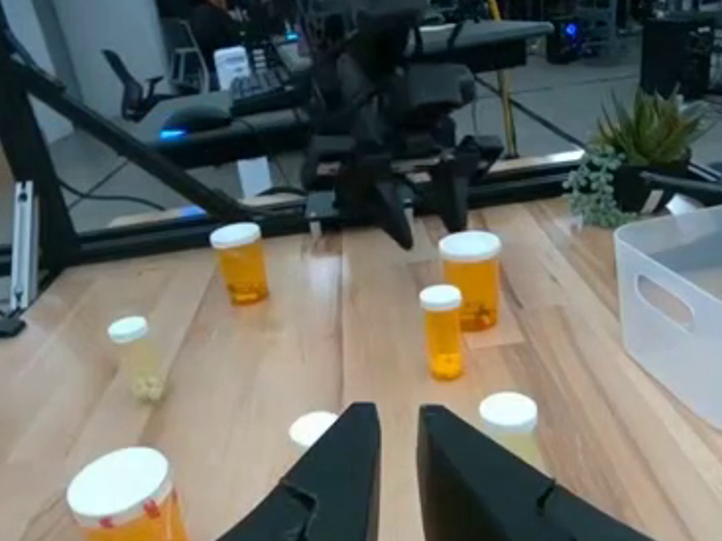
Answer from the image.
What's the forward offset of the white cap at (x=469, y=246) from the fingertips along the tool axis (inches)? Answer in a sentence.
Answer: Looking down the gripper's axis, the fingertips are behind the white cap at (x=469, y=246) by 14.1 inches.
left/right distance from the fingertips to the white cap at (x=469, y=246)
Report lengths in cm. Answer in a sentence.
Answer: The TCP must translate sideways to align with the white cap at (x=469, y=246), by 7.6 centimeters to the right.
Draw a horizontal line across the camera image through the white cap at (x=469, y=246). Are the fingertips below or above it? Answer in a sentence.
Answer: In the camera image, the fingertips are below the white cap at (x=469, y=246).
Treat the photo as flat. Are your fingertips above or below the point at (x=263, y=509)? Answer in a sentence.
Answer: The fingertips appear above the point at (x=263, y=509) in the photo.
